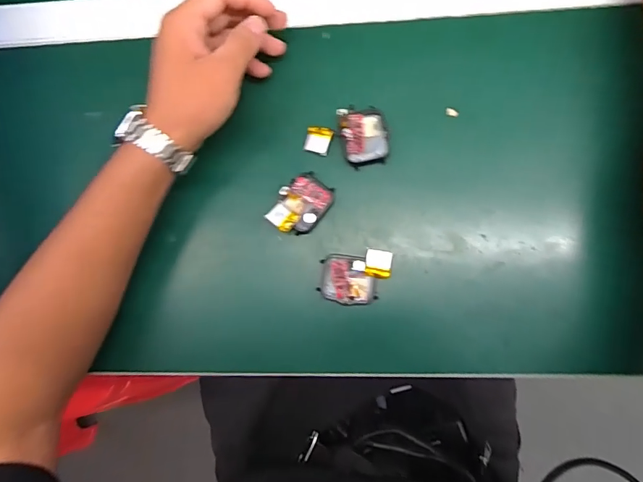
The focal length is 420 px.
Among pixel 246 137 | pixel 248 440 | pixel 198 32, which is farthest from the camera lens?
pixel 248 440

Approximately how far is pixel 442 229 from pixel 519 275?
0.228 ft

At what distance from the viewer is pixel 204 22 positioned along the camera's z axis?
0.289m

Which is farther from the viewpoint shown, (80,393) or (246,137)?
(80,393)

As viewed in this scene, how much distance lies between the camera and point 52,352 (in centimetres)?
28.9

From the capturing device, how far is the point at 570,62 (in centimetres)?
32.8

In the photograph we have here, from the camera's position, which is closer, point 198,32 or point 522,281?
point 198,32

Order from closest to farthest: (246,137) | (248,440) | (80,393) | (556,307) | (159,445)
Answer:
(556,307) → (246,137) → (248,440) → (159,445) → (80,393)

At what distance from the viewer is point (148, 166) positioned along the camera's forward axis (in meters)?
0.294

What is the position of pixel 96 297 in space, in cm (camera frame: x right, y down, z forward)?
(-16.6, 4.2, 30.8)

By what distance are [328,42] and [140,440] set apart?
0.894 metres

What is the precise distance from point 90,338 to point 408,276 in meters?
0.254

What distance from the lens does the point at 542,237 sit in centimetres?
32.9

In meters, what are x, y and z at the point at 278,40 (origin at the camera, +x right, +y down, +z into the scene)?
(-0.036, -0.166, 0.345)

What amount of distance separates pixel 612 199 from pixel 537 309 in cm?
9.9

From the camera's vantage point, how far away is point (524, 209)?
0.332 m

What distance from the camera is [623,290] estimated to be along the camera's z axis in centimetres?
30.7

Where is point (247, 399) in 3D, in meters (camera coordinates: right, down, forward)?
(-0.093, 0.198, 0.521)

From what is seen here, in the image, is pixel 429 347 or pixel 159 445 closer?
pixel 429 347

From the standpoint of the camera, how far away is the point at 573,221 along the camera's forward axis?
1.064 feet

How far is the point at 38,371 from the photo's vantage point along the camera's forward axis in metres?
0.284

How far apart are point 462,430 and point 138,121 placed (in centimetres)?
42.0

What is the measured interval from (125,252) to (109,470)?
0.752 meters
